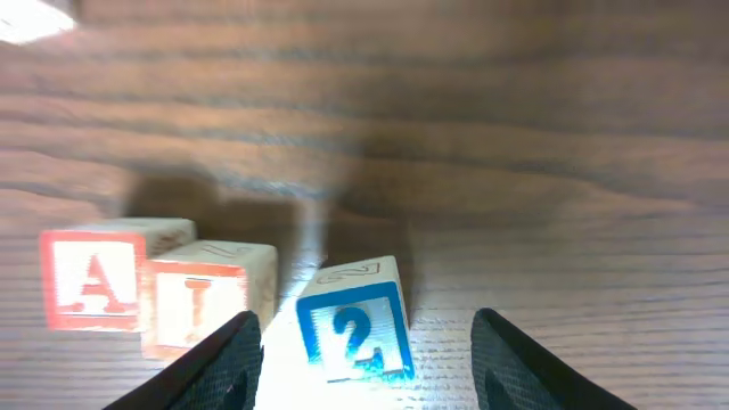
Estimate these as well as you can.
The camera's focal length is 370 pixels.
Q1. Suppose someone nudged the cube at pixel (209, 280) closer to the gripper. In the camera's view, would it shift left or right?
A. left B. right
A1. B. right

Q2. To put a marker next to the cube at pixel (209, 280) on the side farthest from the block at pixel (350, 306), should it go on the right or left of the cube at pixel (209, 280) in the photo?
A. left B. right
A2. A. left

